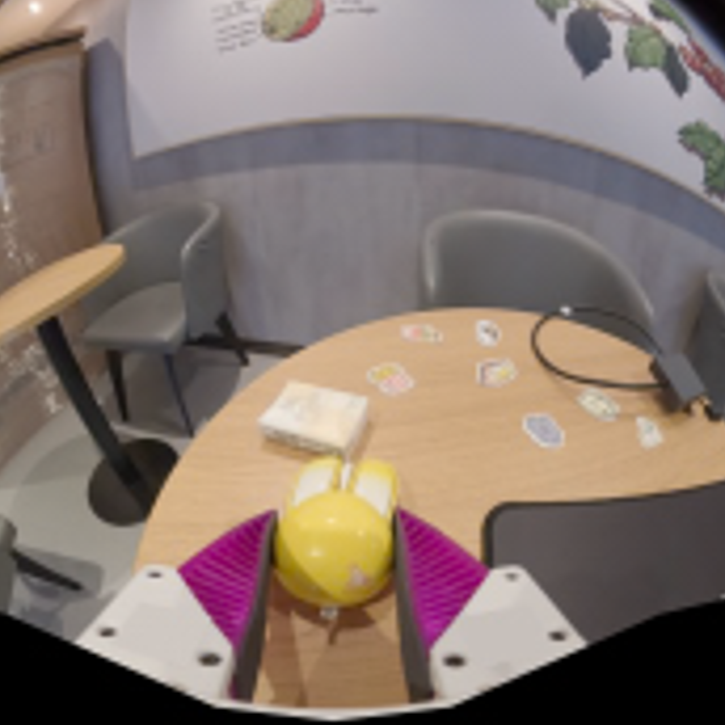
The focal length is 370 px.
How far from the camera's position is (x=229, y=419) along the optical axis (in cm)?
26.9

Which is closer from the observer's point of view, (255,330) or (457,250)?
(457,250)

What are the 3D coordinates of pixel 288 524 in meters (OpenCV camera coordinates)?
(-0.030, 0.068, 0.143)

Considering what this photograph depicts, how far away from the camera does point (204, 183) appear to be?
4.233ft

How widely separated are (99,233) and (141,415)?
0.98 meters

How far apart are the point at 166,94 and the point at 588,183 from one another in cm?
161.0

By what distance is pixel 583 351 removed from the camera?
13.50 inches

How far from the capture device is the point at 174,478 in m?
0.22

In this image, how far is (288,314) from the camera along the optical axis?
5.204 ft

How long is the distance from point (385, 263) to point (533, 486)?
121.6 centimetres

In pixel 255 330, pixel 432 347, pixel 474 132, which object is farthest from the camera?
pixel 255 330

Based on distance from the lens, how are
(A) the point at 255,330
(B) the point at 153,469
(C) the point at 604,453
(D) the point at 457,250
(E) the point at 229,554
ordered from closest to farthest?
(E) the point at 229,554 < (C) the point at 604,453 < (D) the point at 457,250 < (B) the point at 153,469 < (A) the point at 255,330

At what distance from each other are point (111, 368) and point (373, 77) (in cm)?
143.8

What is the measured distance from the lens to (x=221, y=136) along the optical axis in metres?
1.14

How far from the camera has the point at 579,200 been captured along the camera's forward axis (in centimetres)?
99.2

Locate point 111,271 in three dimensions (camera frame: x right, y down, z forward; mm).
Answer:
(-565, -219, 683)

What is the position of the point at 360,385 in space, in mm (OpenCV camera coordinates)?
(-2, 19, 301)

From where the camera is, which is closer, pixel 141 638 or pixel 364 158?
pixel 141 638

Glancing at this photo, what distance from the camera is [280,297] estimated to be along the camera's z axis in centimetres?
154.0

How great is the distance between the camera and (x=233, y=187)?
1.28 meters

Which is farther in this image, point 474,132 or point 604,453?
point 474,132

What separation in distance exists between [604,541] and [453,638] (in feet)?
0.55

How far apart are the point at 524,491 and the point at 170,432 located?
56.02 inches
